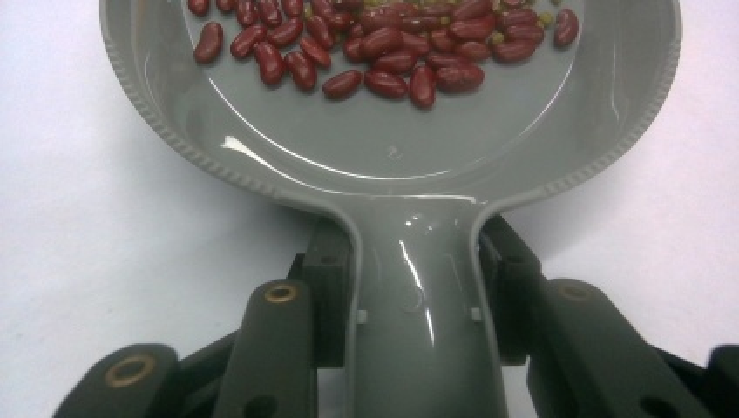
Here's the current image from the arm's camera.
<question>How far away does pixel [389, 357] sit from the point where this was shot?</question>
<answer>7.3 centimetres</answer>
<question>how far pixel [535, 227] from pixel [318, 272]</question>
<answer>9.2 centimetres</answer>
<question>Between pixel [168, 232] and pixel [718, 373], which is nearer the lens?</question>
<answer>pixel [718, 373]</answer>
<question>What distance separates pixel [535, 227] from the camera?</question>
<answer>13.3 centimetres</answer>
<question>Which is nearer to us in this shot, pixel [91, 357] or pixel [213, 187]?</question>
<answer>pixel [91, 357]</answer>
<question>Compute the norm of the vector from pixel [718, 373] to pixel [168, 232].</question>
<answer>14.0 centimetres</answer>
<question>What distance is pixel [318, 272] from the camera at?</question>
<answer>7.2 centimetres</answer>
